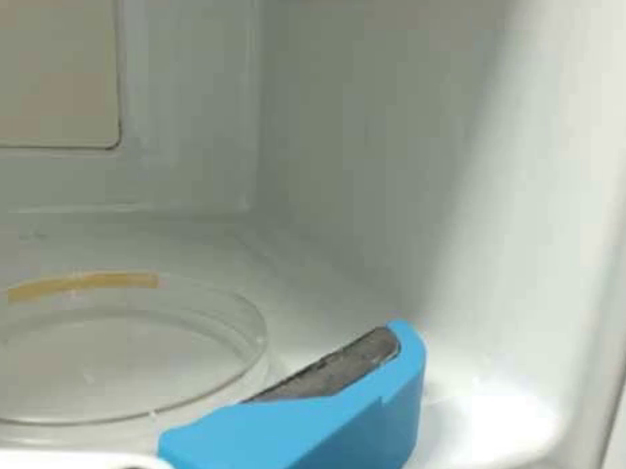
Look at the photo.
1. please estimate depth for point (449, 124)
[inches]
roughly 8.2 inches
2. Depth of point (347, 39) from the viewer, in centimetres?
roughly 26.7 centimetres
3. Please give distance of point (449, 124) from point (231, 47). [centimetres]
roughly 17.0 centimetres
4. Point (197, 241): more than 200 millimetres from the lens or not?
yes
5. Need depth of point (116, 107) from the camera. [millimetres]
roughly 326 millimetres
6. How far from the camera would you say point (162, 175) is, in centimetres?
roughly 34.7 centimetres
